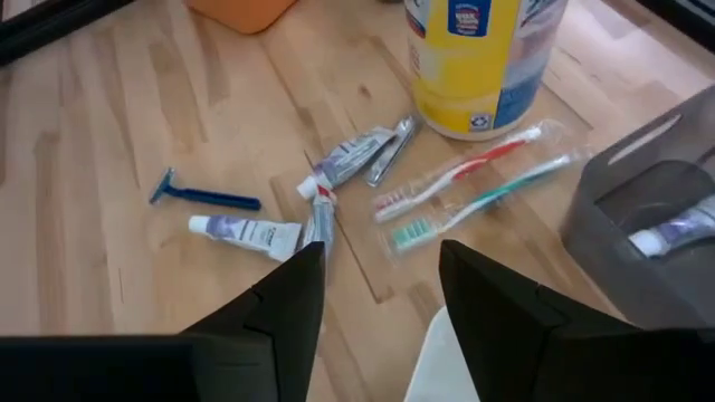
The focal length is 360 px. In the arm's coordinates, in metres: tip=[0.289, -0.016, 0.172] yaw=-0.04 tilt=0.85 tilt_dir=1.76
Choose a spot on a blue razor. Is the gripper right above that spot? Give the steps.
Blue razor: pixel (247, 202)
Where the gripper would land: (433, 333)
Error right in the picture ≈ -0.160 m
Error up in the picture ≈ 0.119 m
Picture right, in the arm's axes = (cos(yaw), sin(yaw)) = (cos(-0.04), sin(-0.04)) = (0.999, -0.040)
Picture up, in the arm's axes = (-sin(yaw), cos(yaw)) = (0.040, 0.999)
Move = error right * picture right + error up * picture up = -0.160 * (0.999, -0.040) + 0.119 * (0.040, 0.999) = (-0.155, 0.125) m
Target = tip + move = (0.289, -0.016) + (-0.155, 0.125) = (0.134, 0.109) m
Distance to move = sqrt((-0.155)^2 + 0.125^2) = 0.199 m
Lined up (within 0.02 m)? 0.199 >= 0.02, so no
